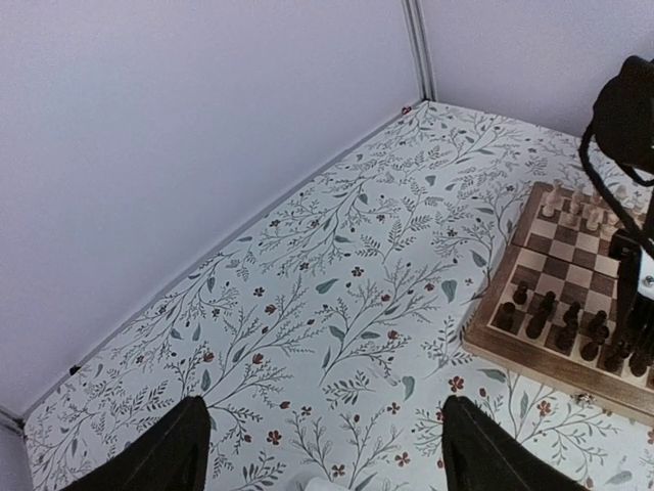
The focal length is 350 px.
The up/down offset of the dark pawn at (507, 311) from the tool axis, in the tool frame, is 11cm down.
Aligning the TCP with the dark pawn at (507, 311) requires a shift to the right.
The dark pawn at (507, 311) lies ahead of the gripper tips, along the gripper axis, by 19cm.
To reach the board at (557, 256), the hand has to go right.
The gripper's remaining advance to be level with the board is 25cm.
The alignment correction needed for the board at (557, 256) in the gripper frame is 28cm right and 8cm down.
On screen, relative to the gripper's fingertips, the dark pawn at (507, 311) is higher.
